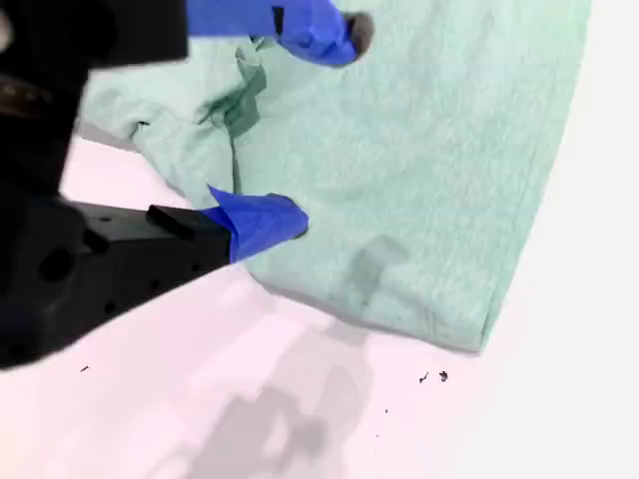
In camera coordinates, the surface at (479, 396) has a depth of 0.143 metres.
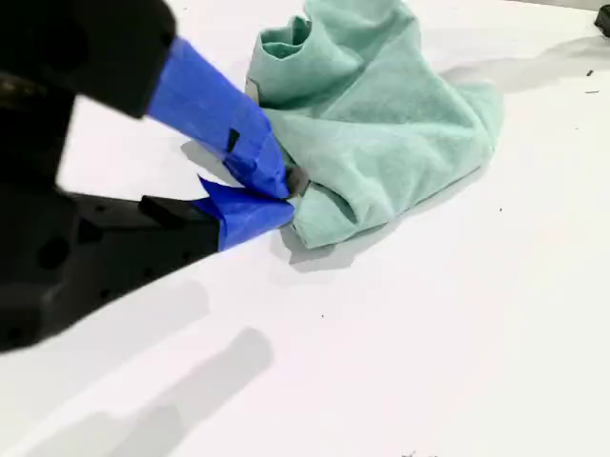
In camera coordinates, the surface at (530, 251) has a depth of 0.186 metres.
